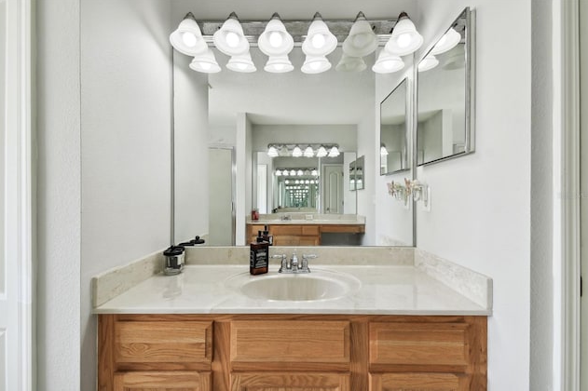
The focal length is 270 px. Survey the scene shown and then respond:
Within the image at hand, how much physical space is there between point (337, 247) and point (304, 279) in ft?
0.93

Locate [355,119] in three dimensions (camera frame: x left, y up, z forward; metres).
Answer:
(-0.36, 0.45, 1.62)

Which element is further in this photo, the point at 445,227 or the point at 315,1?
the point at 315,1

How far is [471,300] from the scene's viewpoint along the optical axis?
0.98 meters

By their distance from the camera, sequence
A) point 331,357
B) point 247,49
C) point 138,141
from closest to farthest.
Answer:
1. point 331,357
2. point 138,141
3. point 247,49

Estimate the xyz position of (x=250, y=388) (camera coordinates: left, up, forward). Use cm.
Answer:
(15, -67, 94)

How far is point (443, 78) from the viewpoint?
1.19 metres

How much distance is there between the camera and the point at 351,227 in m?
1.57

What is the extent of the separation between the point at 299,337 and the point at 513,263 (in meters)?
0.70

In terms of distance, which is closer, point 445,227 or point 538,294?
point 538,294

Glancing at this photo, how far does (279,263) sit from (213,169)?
65 cm

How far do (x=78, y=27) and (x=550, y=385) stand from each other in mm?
1770

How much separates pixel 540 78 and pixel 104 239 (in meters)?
1.44

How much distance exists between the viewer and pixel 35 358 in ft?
2.93

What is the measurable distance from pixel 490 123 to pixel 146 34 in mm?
1460

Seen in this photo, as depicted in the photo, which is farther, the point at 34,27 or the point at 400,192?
the point at 400,192

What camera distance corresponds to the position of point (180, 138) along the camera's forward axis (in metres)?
1.53

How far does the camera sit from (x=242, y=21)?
151 cm

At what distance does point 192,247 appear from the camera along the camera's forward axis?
1511 mm

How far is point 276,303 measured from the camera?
967mm

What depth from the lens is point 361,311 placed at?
36.6 inches

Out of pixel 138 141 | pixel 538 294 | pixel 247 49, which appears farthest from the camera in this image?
pixel 247 49

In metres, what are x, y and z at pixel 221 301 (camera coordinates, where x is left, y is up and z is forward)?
(0.27, -0.39, 1.00)
